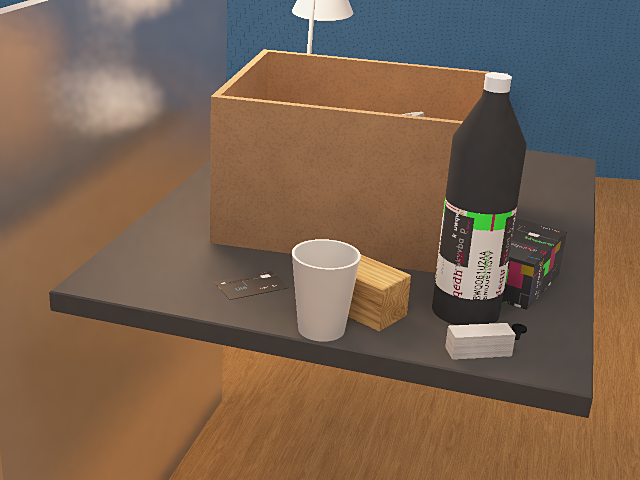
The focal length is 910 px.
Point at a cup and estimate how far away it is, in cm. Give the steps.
Location: (324, 287)
Edges: (326, 240), (326, 340)
Size in the image = 340 - 240 = 100 px
Physical size ~ 12.2 cm
Distance from the camera = focal length * physical size / size in the image = 910 * 12.2 / 100 = 111.0 cm
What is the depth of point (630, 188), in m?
3.821
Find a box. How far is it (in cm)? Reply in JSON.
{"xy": [532, 262], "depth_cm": 117.0}
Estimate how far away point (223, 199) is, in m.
1.296
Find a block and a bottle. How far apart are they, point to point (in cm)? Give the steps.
Block: pixel (480, 341), depth ~ 107.0 cm
Bottle: pixel (480, 209), depth ~ 107.8 cm
Offset across the image ~ 15.6 cm
Depth offset = 107.8 - 107.0 = 0.8 cm
Total distance = sqrt(offset across the image**2 + depth offset**2) = sqrt(15.6**2 + 0.8**2) = 15.6 cm
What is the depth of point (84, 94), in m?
1.362
